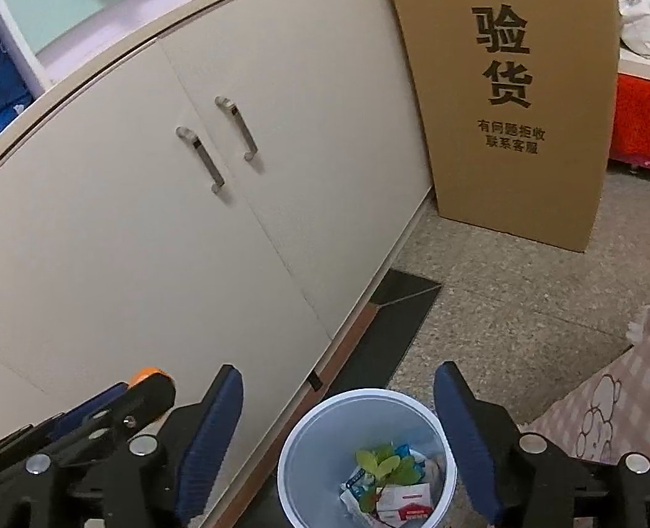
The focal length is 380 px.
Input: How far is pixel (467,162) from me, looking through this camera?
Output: 86.0 cm
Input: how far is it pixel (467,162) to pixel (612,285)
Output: 47.6 cm
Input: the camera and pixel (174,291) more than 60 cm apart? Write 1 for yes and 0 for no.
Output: 0
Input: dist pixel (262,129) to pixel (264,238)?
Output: 16.7 cm
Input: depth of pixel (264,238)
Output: 59.0 cm
